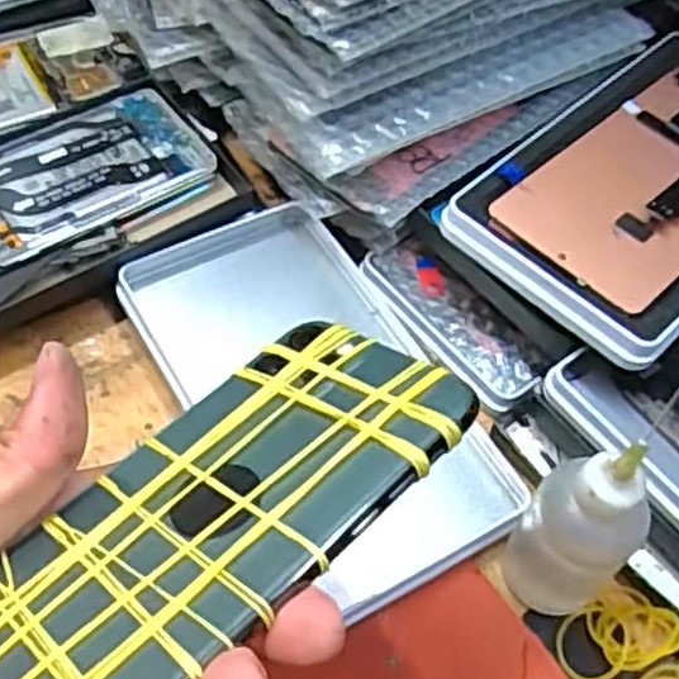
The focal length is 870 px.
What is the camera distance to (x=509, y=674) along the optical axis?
0.318 meters

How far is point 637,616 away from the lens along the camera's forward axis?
331 mm

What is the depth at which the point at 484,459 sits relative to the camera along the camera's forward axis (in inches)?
14.24

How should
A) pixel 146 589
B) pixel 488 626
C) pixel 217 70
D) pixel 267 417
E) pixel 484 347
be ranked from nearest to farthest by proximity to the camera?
pixel 146 589, pixel 267 417, pixel 488 626, pixel 484 347, pixel 217 70

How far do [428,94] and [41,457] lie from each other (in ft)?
0.823

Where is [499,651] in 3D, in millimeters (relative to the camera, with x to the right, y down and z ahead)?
(58, 114, 321)

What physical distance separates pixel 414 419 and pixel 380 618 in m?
0.125

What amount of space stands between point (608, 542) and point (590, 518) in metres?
0.013

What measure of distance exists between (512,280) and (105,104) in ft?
0.740

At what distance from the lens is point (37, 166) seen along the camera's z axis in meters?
0.402

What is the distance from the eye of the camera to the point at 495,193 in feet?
1.176

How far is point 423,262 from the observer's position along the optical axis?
0.403 metres

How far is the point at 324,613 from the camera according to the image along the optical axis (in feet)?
0.634

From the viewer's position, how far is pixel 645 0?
46.2cm

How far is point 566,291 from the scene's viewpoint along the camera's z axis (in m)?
0.335

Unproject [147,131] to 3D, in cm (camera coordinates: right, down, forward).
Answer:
(-9.5, -10.2, 42.1)

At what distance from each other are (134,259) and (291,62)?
0.363ft

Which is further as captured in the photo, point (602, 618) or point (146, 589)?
point (602, 618)

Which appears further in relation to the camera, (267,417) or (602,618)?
(602,618)

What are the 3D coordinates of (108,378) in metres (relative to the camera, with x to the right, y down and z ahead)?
(-0.104, 0.017, 0.381)

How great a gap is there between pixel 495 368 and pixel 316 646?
0.212 metres

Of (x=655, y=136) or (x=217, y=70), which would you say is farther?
(x=217, y=70)

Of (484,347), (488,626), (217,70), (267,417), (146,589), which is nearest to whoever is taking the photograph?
(146,589)
